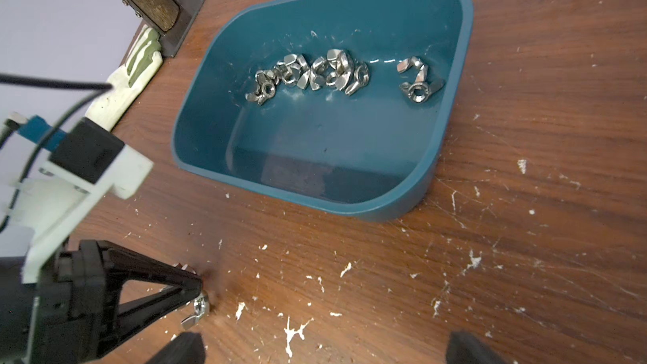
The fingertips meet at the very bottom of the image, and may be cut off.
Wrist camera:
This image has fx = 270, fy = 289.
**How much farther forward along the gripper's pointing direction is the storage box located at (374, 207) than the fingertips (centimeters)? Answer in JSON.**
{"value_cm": 6.6}

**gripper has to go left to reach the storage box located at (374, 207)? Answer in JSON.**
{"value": false}

